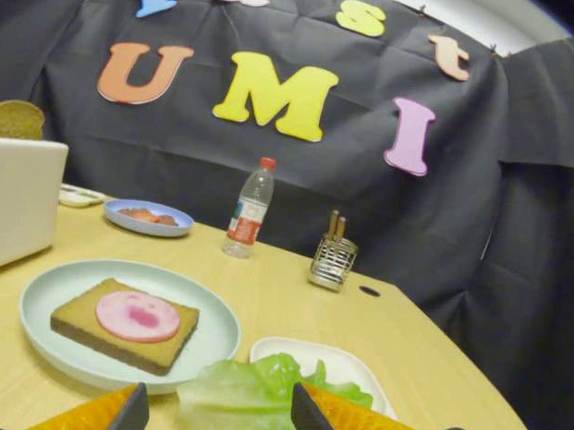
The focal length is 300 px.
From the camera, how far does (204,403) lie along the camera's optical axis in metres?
0.14

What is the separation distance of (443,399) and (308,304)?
284mm

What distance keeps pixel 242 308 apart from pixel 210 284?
0.268ft

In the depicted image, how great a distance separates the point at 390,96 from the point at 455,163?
349mm

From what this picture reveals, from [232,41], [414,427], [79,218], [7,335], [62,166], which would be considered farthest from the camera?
[232,41]

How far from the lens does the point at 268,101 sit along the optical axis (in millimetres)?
911

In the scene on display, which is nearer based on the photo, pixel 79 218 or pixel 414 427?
pixel 414 427

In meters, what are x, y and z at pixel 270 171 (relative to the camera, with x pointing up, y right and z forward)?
(0.106, -0.032, 0.618)

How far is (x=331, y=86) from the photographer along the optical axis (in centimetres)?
92.5

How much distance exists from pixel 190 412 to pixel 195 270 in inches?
13.70

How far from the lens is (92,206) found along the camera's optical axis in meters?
0.66

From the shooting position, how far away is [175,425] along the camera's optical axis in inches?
5.28

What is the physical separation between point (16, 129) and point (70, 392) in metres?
0.32

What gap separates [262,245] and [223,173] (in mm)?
293

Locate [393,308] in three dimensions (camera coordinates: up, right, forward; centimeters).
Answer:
(-21.9, 23.7, 58.4)

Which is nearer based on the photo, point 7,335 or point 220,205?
point 7,335

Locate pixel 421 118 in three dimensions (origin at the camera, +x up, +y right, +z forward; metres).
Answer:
(0.412, 0.498, 0.941)

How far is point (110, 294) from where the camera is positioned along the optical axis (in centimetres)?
21.6

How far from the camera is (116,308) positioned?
0.20 m

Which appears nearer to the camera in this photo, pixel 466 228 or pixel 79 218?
pixel 79 218

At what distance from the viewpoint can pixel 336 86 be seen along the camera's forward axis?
926mm

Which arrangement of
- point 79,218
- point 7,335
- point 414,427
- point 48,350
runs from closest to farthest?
point 48,350 < point 7,335 < point 414,427 < point 79,218

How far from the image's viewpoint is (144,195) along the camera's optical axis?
87.5cm
